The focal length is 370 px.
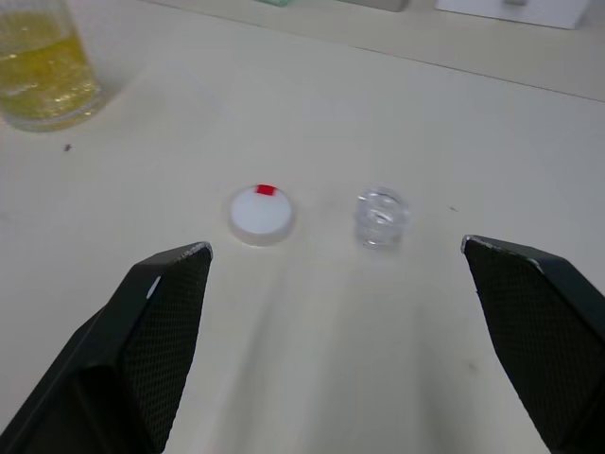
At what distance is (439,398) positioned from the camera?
0.148 metres

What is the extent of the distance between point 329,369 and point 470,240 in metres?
0.096

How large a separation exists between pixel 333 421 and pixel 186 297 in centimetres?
10.3

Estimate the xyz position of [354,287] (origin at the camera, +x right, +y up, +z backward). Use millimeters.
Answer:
(27, -33, -194)

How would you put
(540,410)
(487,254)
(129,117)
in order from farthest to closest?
(129,117) → (487,254) → (540,410)

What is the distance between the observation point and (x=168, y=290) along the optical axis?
72 mm

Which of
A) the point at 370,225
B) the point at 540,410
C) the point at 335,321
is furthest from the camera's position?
the point at 370,225

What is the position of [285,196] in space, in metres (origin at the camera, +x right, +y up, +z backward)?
(-0.010, 0.016, -0.219)

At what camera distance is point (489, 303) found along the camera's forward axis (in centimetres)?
9.1

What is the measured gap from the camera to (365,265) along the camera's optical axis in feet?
0.663

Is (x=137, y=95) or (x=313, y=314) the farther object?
(x=137, y=95)

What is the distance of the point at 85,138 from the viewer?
0.835ft

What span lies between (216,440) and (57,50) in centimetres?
25.4

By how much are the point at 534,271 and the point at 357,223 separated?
5.84 inches

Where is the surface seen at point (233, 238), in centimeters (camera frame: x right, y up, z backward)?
(-3.9, -0.9, -20.7)

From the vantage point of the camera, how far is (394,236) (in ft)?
0.698

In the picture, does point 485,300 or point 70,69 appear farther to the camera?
point 70,69

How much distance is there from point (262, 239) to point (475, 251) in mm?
129

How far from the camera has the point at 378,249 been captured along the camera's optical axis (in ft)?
0.682

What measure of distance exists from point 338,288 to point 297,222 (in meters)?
0.047

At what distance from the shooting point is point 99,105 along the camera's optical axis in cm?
27.8

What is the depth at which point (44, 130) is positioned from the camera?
0.256m

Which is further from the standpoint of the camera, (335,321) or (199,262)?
(335,321)
